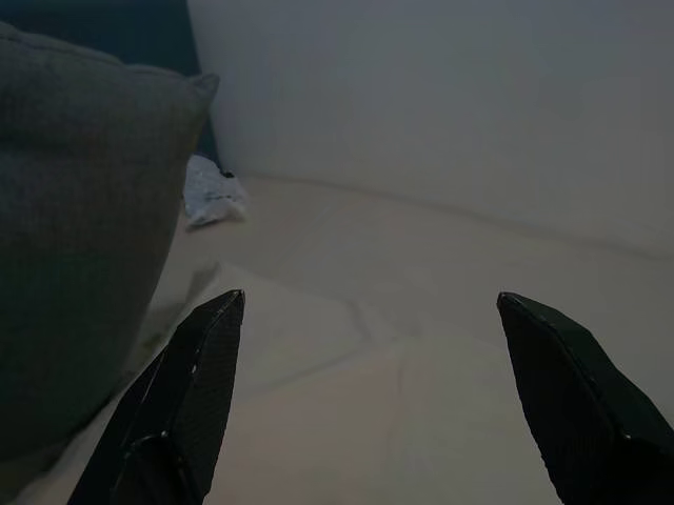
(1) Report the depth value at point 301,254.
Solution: The z-distance from the camera to point 301,254 is 32.8 inches.
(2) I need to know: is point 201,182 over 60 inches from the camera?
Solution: No
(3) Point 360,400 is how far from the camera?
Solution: The distance from the camera to point 360,400 comes out to 17.3 inches.
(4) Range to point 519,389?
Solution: Point 519,389 has a depth from the camera of 3.9 inches.
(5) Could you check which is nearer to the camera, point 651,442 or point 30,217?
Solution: Weighing point 651,442 against point 30,217 for camera distance, the nearer is point 651,442.
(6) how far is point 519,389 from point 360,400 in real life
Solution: Measured in 3D, the distance from point 360,400 to point 519,389 is 14.3 inches.
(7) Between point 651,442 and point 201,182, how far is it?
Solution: The distance of point 201,182 from point 651,442 is about 40.1 inches.
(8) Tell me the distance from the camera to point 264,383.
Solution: The camera depth at point 264,383 is 17.6 inches.
